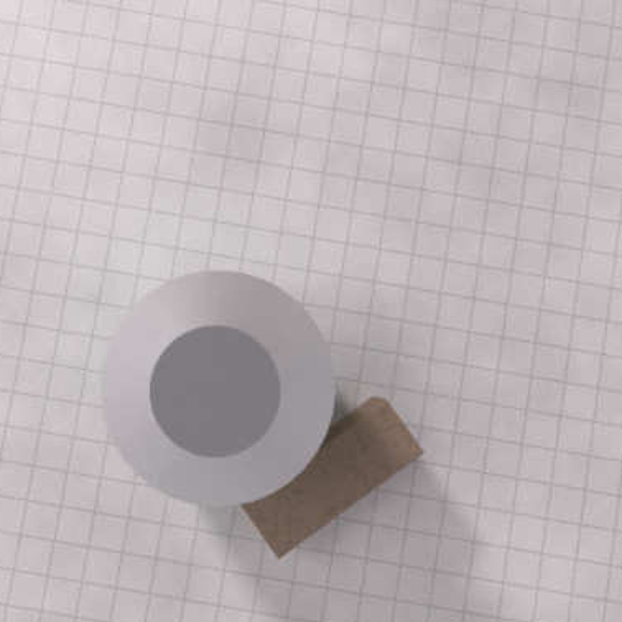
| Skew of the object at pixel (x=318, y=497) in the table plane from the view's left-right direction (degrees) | 36 |
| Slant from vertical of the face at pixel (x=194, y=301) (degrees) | 35 |
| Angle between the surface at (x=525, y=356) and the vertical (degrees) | 90 |
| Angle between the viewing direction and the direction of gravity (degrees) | 6 |
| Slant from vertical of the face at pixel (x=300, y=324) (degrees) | 35 |
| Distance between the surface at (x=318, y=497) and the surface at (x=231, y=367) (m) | 0.113 |
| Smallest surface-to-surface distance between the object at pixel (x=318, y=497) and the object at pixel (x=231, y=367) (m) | 0.004 |
